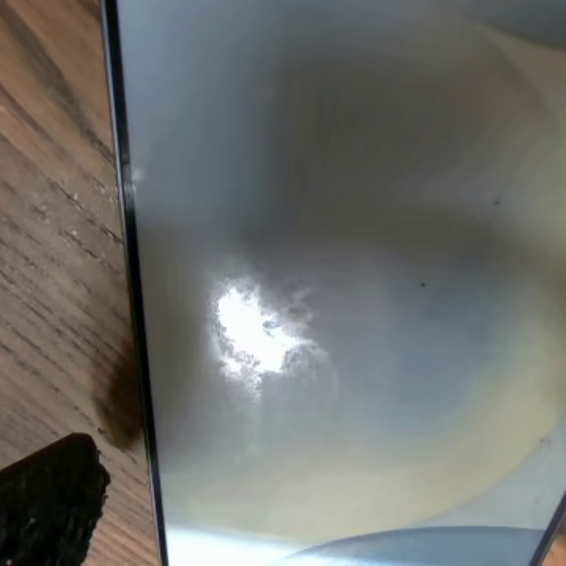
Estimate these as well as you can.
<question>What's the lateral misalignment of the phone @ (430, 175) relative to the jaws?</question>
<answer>1.1 cm to the right</answer>
